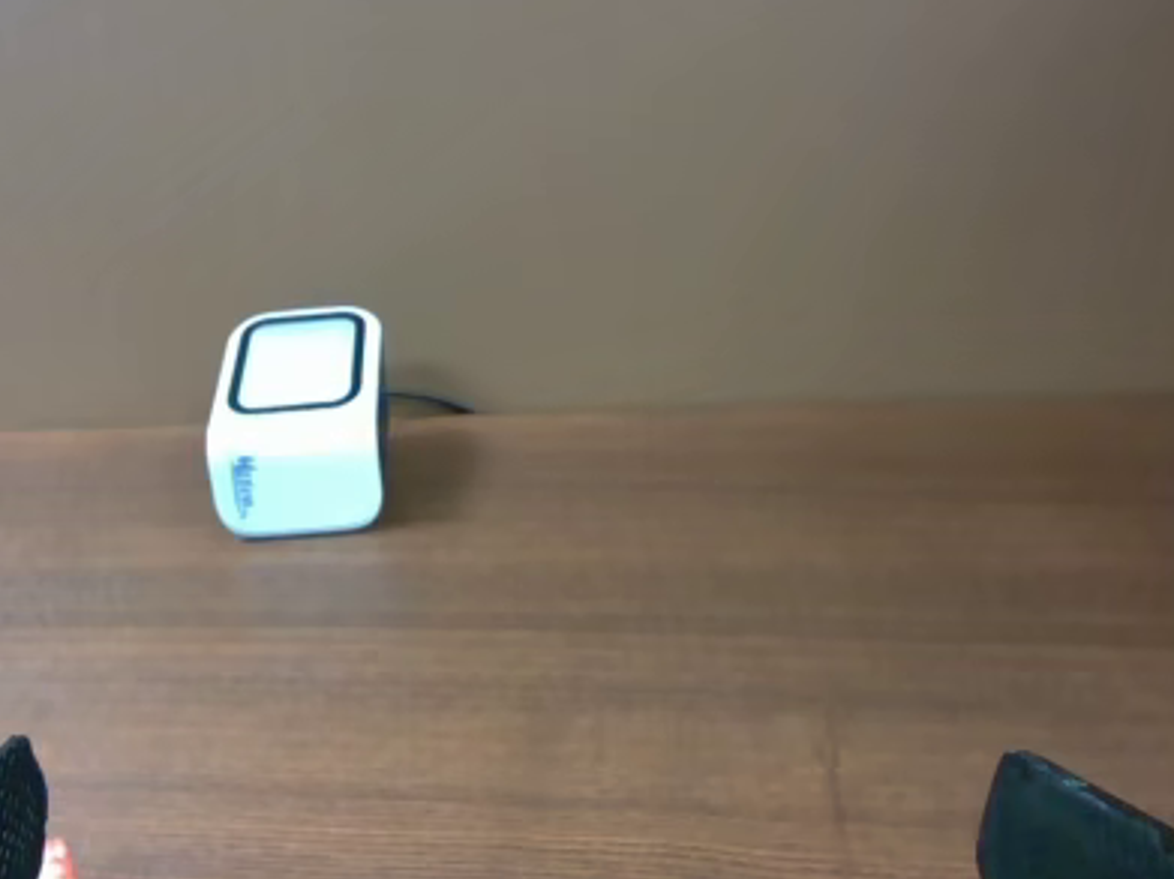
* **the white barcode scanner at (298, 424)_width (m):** 0.092
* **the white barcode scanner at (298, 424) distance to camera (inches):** 19.8
